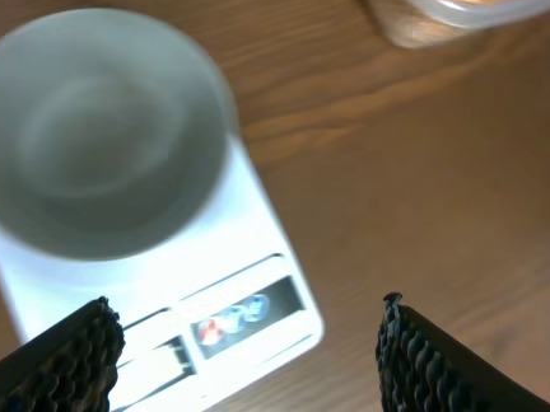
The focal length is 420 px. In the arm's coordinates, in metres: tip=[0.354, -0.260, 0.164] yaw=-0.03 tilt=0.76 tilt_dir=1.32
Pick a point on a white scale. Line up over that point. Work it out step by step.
White scale: pixel (203, 350)
Spot straight below the gripper: (195, 311)
Offset right in the image ≈ 0.006 m
Offset up in the image ≈ -0.021 m
Image right, in the arm's axes = (cos(yaw), sin(yaw)) = (cos(-0.03), sin(-0.03)) = (1.000, -0.030)
Image up, in the arm's axes = (-sin(yaw), cos(yaw)) = (0.030, 1.000)
Move = offset right × image right + offset up × image up = 0.006 × (1.000, -0.030) + (-0.021) × (0.030, 1.000) = (0.005, -0.021) m
Goal = tip + move = (0.354, -0.260) + (0.005, -0.021) = (0.359, -0.281) m
Length of the move = √(0.005² + (-0.021)²) = 0.022 m
Lined up already (within 0.02 m)? 0.022 ≥ 0.02, so no
